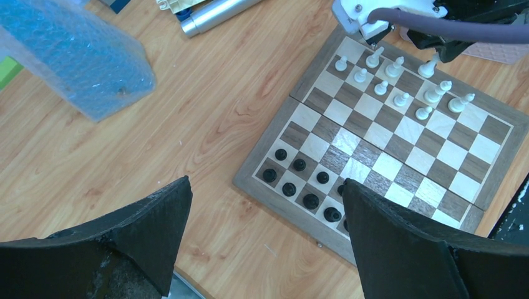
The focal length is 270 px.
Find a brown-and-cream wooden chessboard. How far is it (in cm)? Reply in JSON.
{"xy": [432, 162], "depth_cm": 34.6}
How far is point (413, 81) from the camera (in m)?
0.37
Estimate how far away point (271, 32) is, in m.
0.42
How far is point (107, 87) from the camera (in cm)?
35.8
